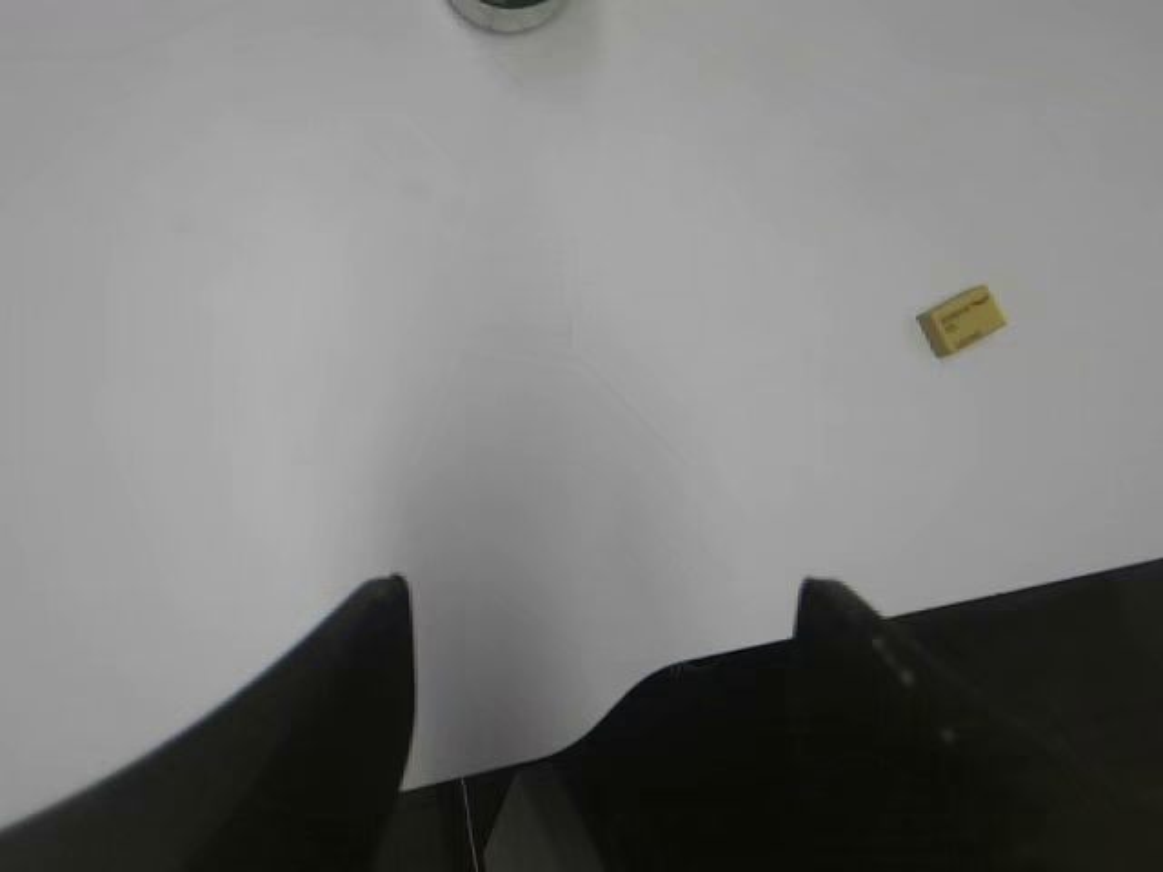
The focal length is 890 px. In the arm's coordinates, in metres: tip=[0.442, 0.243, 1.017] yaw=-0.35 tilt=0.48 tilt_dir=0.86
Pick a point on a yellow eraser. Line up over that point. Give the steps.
Yellow eraser: at (971, 317)
Going straight down, the gripper lands at: (478, 531)
Error right in the picture: about 0.214 m
Error up in the picture: about 0.095 m
Picture right, in the arm's axes = (cos(yaw), sin(yaw)) = (cos(-0.35), sin(-0.35)) = (0.939, -0.343)
Picture up, in the arm's axes = (-sin(yaw), cos(yaw)) = (0.343, 0.939)
Move = error right * picture right + error up * picture up = 0.214 * (0.939, -0.343) + 0.095 * (0.343, 0.939) = (0.234, 0.016) m
New position = tip + move = (0.442, 0.243) + (0.234, 0.016) = (0.676, 0.259) m
Length of the move = sqrt(0.234^2 + 0.016^2) = 0.235 m
Lined up before moving (within 0.02 m)? 0.235 >= 0.02, so no
